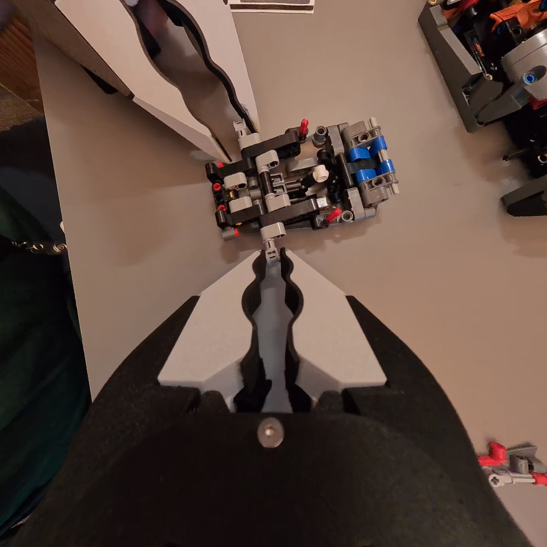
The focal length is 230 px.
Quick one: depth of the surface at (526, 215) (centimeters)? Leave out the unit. 15.1
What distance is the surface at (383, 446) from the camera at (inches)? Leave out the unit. 1.9
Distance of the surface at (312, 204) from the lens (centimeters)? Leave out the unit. 14.1
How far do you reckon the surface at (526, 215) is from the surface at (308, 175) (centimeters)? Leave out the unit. 14.6
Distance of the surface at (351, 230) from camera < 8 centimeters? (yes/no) no
